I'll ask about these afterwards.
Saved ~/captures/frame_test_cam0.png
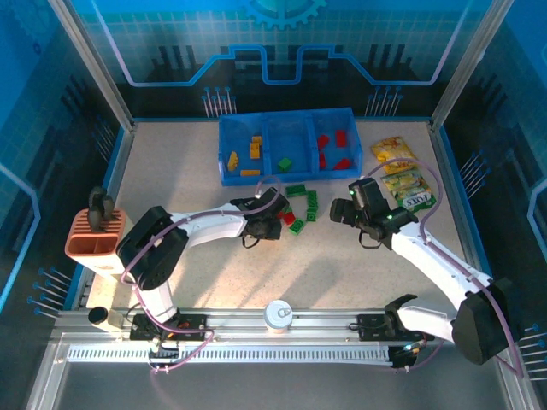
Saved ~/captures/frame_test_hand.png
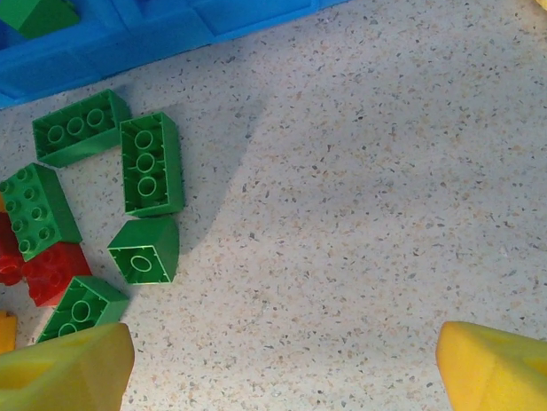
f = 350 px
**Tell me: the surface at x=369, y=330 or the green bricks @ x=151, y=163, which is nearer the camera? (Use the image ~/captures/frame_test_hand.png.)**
The surface at x=369, y=330

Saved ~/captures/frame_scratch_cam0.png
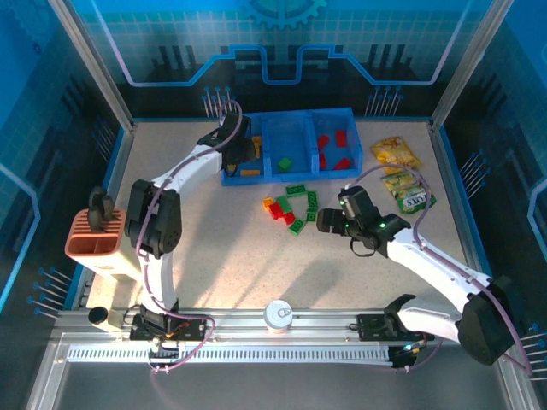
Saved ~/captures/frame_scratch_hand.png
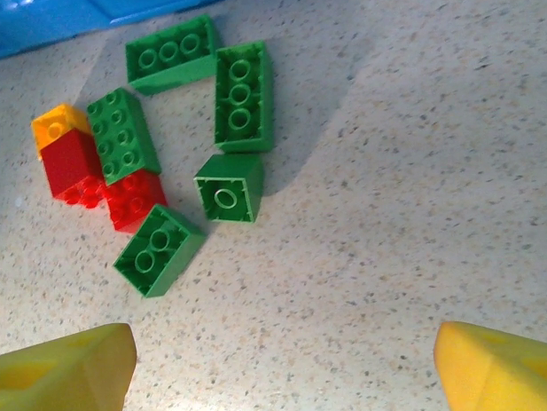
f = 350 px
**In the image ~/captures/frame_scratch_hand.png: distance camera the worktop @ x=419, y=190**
19.3 centimetres

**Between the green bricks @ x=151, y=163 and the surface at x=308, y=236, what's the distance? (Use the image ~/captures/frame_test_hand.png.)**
11.5 centimetres

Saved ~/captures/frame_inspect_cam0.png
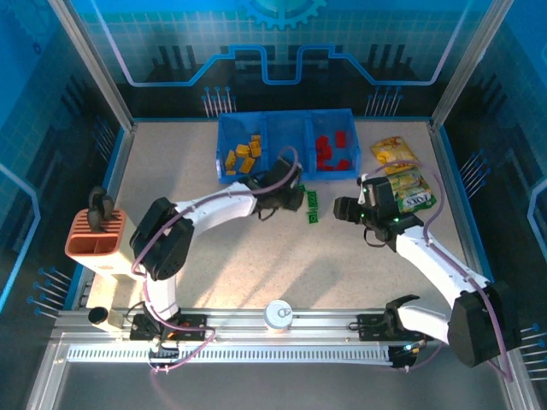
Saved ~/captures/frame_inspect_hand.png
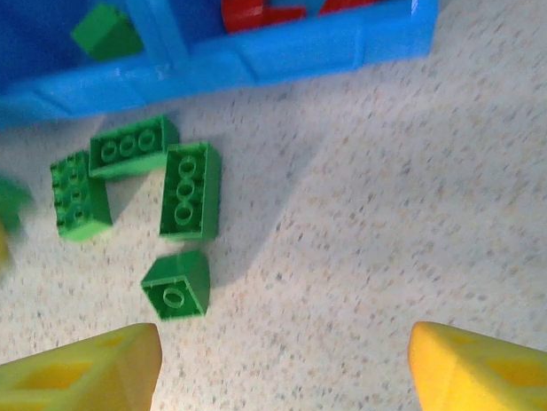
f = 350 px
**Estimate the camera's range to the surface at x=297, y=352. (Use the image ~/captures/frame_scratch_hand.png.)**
19.6 centimetres

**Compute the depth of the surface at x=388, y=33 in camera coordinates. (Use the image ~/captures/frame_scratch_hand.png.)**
21.4 centimetres

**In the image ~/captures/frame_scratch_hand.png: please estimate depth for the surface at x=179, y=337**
21.8 centimetres

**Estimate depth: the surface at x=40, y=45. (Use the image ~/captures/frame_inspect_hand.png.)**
28.4 centimetres

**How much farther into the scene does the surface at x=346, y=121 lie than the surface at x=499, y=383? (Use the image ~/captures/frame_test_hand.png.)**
15.7 centimetres

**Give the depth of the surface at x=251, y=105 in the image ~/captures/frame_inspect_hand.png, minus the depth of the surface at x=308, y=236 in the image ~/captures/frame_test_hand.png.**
4.4 centimetres

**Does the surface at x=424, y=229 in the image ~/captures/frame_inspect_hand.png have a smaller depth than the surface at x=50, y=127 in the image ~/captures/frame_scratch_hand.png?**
Yes

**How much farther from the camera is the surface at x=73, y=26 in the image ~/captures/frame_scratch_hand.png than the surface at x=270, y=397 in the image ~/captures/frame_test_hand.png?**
4.5 centimetres

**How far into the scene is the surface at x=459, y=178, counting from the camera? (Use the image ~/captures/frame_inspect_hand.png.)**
20.3 centimetres

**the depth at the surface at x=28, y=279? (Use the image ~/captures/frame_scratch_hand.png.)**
25.9 centimetres

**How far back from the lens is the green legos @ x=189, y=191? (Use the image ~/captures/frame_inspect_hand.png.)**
23.5 centimetres

